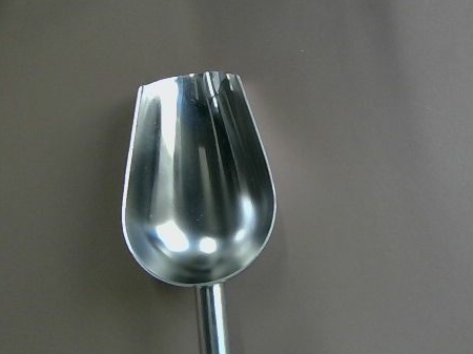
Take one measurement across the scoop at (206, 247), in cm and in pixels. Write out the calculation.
True span ≈ 8.2 cm
Endpoints: (126, 240), (258, 252)
Apparent span = √((258 - 126)² + (252 - 240)²) = 133 px
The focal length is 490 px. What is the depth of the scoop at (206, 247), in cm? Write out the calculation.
Depth = focal length · true span / apparent span = 490 · 8.2 / 133 = 30.2 cm
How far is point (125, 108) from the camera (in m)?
0.349
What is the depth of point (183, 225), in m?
0.318
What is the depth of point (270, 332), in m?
0.334
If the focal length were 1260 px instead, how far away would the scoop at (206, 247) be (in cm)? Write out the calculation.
Depth = focal length · true span / apparent span = 1260 · 8.2 / 133 = 77.7 cm
